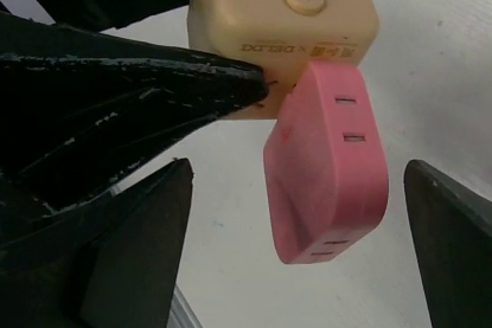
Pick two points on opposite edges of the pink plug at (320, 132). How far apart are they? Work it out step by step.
Actual size ≈ 6.0 cm
Edge pixels: (312, 63), (336, 253)
Size in pixels = √((336 − 312)² + (253 − 63)²) = 192 px
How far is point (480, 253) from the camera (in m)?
0.088
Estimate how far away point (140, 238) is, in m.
0.103
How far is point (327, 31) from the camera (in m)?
0.148
